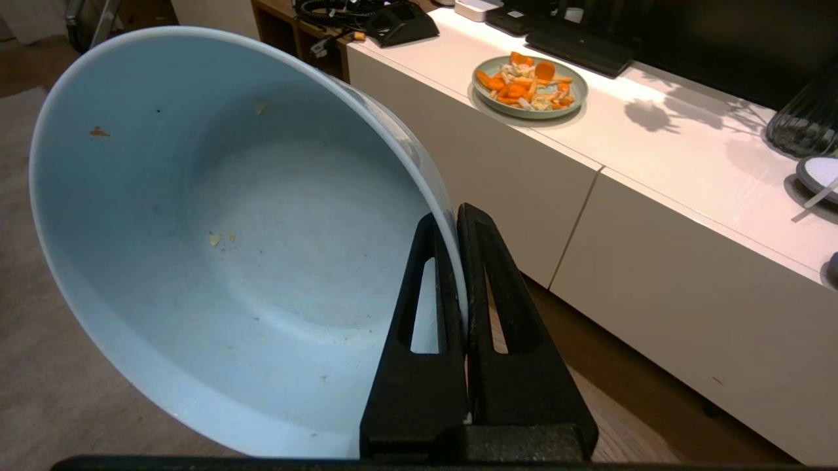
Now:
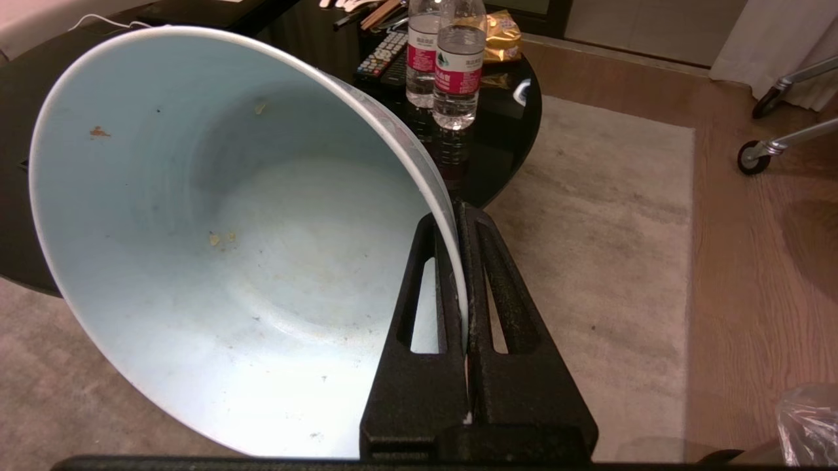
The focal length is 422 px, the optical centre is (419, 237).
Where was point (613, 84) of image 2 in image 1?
hidden
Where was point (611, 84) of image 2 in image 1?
hidden
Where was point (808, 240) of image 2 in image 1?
hidden
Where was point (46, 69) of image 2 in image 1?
out of view
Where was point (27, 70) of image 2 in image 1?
out of view
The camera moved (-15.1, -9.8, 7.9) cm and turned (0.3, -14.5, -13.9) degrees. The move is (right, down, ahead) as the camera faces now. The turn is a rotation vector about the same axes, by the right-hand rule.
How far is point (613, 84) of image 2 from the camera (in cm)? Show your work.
Match in image 1: hidden, so can't triangulate
Estimated depth ~ 159.1 cm
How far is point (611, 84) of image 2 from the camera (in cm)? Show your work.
Match in image 1: hidden, so can't triangulate
Estimated depth ~ 159.9 cm
